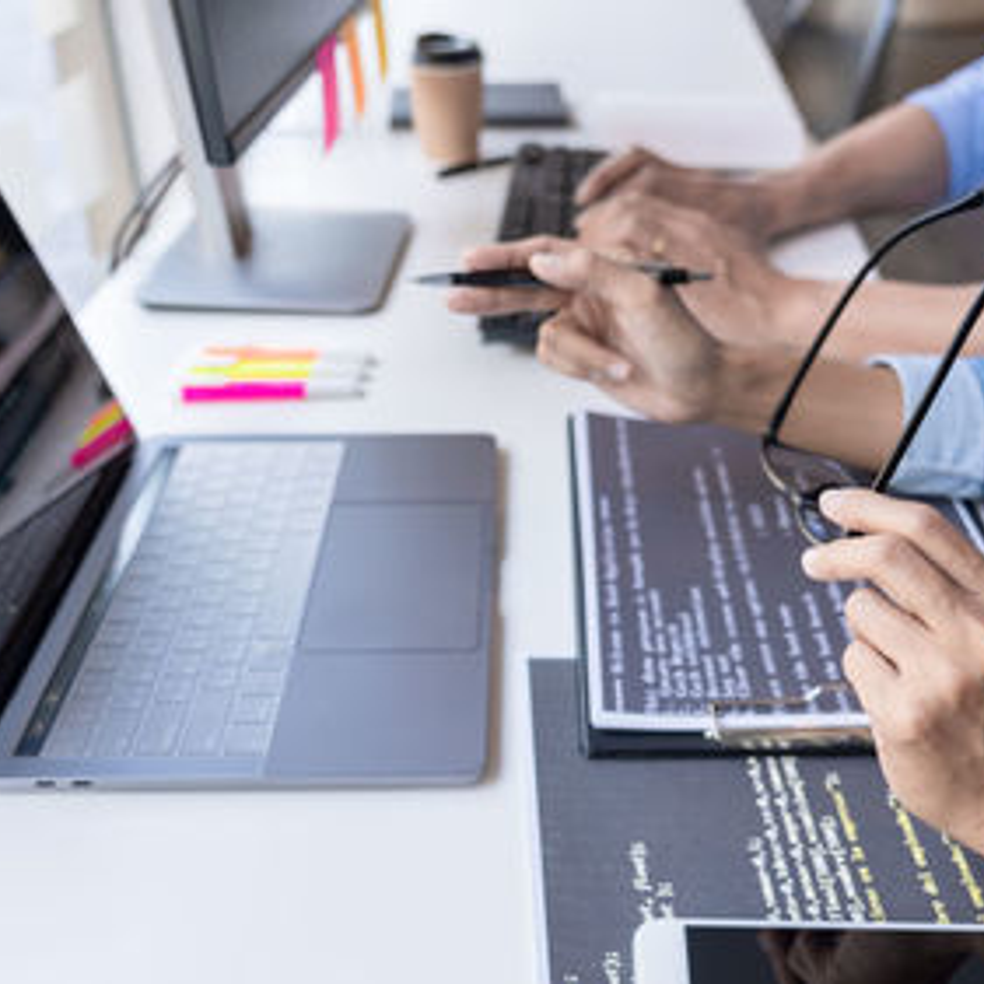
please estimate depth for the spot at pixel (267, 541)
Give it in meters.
0.687 m from the camera.
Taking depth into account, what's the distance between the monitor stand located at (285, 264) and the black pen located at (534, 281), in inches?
9.5 in
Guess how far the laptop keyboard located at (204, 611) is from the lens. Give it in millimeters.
The depth is 644 mm.
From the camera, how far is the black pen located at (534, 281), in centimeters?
Around 75.9 cm.
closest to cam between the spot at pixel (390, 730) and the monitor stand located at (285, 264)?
The spot at pixel (390, 730) is nearer.
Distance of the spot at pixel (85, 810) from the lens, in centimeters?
Its depth is about 56.6 cm.
